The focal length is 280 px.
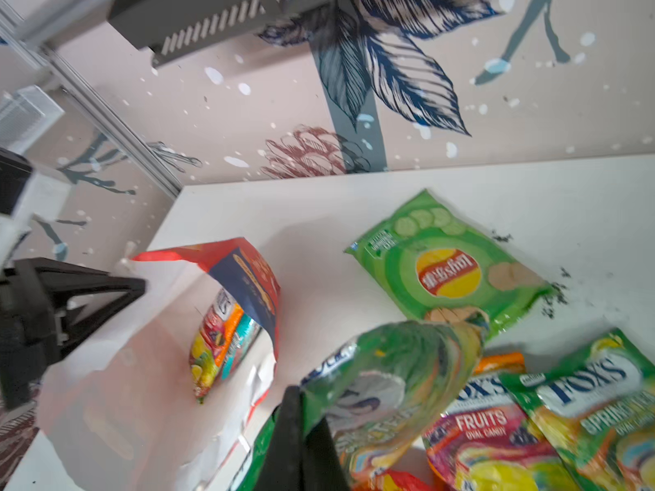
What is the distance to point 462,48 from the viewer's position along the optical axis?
389mm

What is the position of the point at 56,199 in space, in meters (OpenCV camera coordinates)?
(-0.173, -0.028, 0.159)

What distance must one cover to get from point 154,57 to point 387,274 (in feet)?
1.354

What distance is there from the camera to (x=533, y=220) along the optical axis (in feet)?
1.395

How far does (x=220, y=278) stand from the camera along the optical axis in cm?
23.1

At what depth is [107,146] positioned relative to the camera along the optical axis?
2.116 ft

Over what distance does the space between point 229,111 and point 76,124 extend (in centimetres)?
38.1

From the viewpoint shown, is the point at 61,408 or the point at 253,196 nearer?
the point at 61,408

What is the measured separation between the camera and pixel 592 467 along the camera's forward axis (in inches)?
10.31

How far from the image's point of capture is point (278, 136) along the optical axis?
0.580 meters

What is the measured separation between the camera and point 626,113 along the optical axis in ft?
1.340

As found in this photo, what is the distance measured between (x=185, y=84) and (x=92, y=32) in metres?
0.181

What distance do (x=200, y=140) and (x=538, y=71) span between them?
0.641 m

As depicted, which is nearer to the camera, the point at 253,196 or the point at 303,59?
the point at 303,59

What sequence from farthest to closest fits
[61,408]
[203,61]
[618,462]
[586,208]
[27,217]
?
[203,61], [586,208], [618,462], [61,408], [27,217]

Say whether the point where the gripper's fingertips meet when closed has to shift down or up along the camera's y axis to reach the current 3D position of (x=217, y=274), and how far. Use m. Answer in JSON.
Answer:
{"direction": "up", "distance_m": 0.025}

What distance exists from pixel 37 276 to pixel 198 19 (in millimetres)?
261

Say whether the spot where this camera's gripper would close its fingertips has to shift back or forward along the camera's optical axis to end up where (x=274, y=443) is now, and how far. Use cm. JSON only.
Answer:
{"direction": "back", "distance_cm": 2.6}

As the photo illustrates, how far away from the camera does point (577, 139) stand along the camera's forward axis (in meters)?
0.448

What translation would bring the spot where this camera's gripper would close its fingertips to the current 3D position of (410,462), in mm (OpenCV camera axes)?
(102, 180, 230)

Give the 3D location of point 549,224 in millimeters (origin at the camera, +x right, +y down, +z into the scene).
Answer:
(306, -28, 416)

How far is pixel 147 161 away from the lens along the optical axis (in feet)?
2.378

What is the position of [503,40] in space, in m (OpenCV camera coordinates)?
(0.222, -0.246, 0.372)

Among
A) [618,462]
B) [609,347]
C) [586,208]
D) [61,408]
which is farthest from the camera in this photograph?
[586,208]

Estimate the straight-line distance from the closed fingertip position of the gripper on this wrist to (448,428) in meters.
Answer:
0.281

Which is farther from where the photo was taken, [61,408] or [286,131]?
[286,131]

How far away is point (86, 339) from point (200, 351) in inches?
6.56
